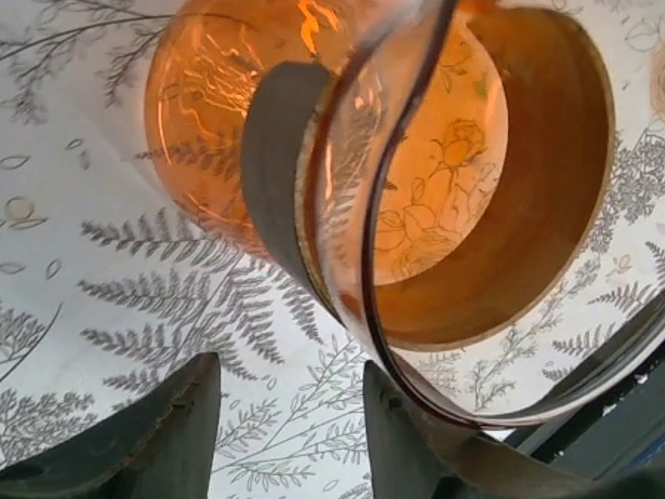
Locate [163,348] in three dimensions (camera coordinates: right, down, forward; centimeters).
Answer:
(-6.1, 3.6, 20.5)

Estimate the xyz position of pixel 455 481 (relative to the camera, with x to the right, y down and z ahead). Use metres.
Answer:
(0.015, 0.028, 0.069)

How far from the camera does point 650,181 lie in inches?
11.19

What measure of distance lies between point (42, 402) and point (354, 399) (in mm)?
126

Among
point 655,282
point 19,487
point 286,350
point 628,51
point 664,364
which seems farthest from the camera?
point 664,364

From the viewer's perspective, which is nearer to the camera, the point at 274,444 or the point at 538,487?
the point at 538,487

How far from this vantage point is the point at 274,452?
0.793 feet

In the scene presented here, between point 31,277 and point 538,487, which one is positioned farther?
point 31,277

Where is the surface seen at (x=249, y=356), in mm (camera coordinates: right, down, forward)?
(-32, 41, 221)

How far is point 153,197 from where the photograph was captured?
187mm

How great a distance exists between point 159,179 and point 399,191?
0.091 meters

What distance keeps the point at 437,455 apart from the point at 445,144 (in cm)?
16.2

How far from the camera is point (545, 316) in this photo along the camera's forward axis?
282 mm

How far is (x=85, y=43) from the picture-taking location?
16.5cm

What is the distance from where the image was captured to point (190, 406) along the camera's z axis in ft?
0.356

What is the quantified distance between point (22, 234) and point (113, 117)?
4.6 cm

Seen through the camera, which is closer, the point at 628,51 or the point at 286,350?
the point at 286,350

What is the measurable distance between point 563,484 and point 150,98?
0.507ft

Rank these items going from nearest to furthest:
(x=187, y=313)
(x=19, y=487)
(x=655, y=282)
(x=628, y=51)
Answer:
(x=19, y=487)
(x=187, y=313)
(x=628, y=51)
(x=655, y=282)

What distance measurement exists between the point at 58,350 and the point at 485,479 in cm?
16.2

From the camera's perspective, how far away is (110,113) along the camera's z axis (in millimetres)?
174

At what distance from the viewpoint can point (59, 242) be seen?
178 mm

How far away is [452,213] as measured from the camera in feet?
0.787
